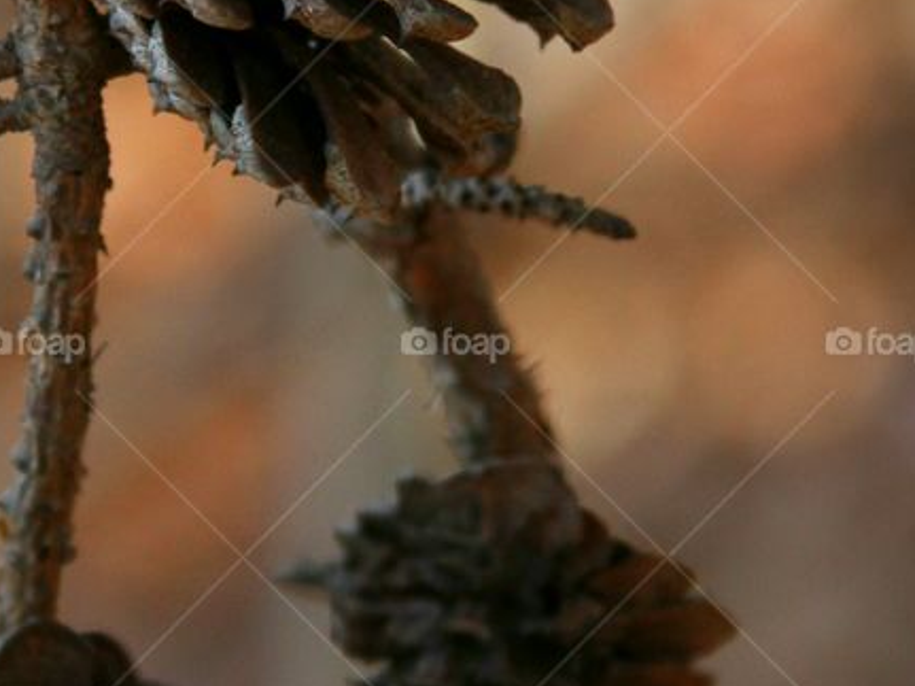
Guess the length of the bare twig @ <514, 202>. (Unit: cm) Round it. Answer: 2
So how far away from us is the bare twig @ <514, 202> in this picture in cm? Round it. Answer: 26
